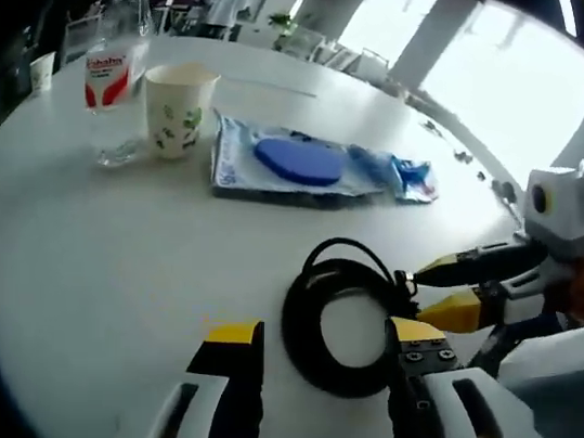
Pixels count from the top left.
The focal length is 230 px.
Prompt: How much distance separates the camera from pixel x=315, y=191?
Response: I'd estimate 219 millimeters.

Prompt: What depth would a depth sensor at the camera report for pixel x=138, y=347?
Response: That's 95 millimeters.

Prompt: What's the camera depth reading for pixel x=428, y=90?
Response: Its depth is about 2104 millimeters.

